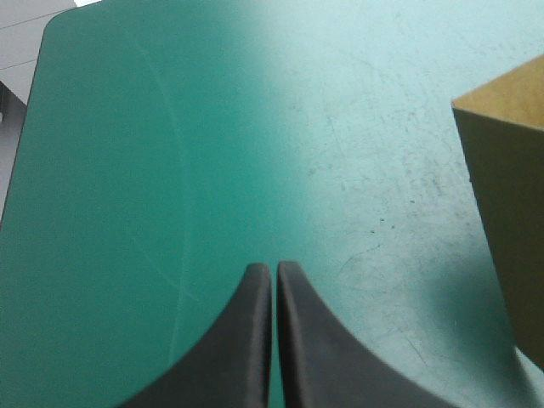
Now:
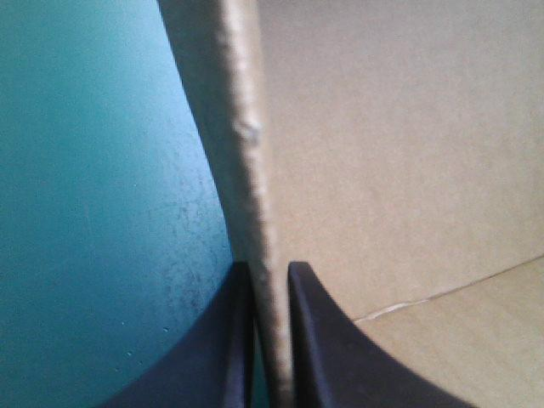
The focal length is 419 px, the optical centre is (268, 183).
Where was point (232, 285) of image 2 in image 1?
on the gripper
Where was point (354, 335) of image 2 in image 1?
on the gripper
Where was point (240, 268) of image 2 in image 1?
on the gripper
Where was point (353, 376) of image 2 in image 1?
on the gripper
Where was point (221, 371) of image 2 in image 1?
on the gripper
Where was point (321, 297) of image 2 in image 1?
on the gripper
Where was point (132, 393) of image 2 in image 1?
on the gripper
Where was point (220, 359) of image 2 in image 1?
on the gripper
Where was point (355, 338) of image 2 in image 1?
on the gripper
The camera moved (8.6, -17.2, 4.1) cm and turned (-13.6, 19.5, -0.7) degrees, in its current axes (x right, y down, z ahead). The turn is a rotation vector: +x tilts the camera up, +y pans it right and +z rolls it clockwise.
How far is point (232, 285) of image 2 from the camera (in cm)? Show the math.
Match in image 1: it moves with the camera, so can't triangulate
Estimated depth ≈ 10.1 cm
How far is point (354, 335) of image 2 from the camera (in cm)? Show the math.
Match in image 1: it moves with the camera, so can't triangulate
Estimated depth ≈ 7.9 cm
